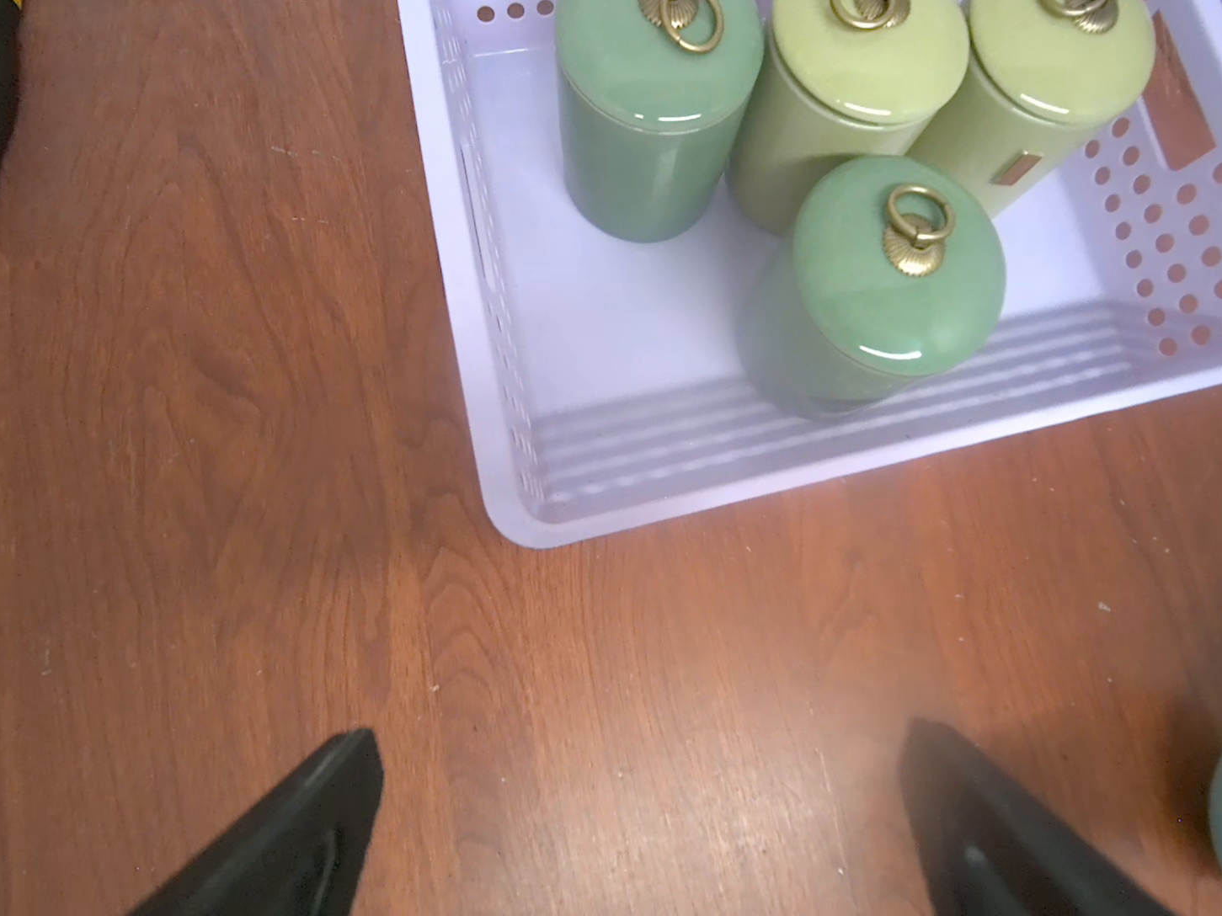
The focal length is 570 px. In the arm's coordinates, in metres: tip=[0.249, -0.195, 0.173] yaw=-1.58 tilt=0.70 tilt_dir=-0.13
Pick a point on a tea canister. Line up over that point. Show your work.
Tea canister: pixel (862, 71)
Going straight down, the gripper lands at: (609, 631)
Error right in the image ≈ 0.088 m
Error up in the image ≈ 0.195 m
Image right, in the arm's axes = (cos(yaw), sin(yaw)) = (cos(-1.58), sin(-1.58)) = (-0.009, -1.000)
Image up, in the arm's axes = (-sin(yaw), cos(yaw)) = (1.000, -0.009)
Move = error right × image right + error up × image up = 0.088 × (-0.009, -1.000) + 0.195 × (1.000, -0.009) = (0.194, -0.090) m
Goal = tip + move = (0.249, -0.195) + (0.194, -0.090) = (0.443, -0.285) m
Length of the move = √(0.194² + (-0.090)²) = 0.214 m
Lined up already (within 0.02 m)? 0.214 ≥ 0.02, so no
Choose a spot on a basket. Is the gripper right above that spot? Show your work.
Basket: pixel (1176, 286)
Going straight down, the gripper lands at: (609, 631)
Error right in the image ≈ 0.269 m
Error up in the image ≈ 0.147 m
Image right, in the arm's axes = (cos(yaw), sin(yaw)) = (cos(-1.58), sin(-1.58)) = (-0.009, -1.000)
Image up, in the arm's axes = (-sin(yaw), cos(yaw)) = (1.000, -0.009)
Move = error right × image right + error up × image up = 0.269 × (-0.009, -1.000) + 0.147 × (1.000, -0.009) = (0.145, -0.270) m
Goal = tip + move = (0.249, -0.195) + (0.145, -0.270) = (0.394, -0.465) m
Length of the move = √(0.145² + (-0.270)²) = 0.306 m
Lined up (within 0.02 m)? 0.306 ≥ 0.02, so no
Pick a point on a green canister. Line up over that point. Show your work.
Green canister: pixel (660, 47)
Going straight down, the gripper lands at: (609, 631)
Error right in the image ≈ 0.012 m
Error up in the image ≈ 0.197 m
Image right, in the arm's axes = (cos(yaw), sin(yaw)) = (cos(-1.58), sin(-1.58)) = (-0.009, -1.000)
Image up, in the arm's axes = (-sin(yaw), cos(yaw)) = (1.000, -0.009)
Move = error right × image right + error up × image up = 0.012 × (-0.009, -1.000) + 0.197 × (1.000, -0.009) = (0.197, -0.014) m
Goal = tip + move = (0.249, -0.195) + (0.197, -0.014) = (0.446, -0.209) m
Length of the move = √(0.197² + (-0.014)²) = 0.197 m
Lined up already (within 0.02 m)? 0.197 ≥ 0.02, so no
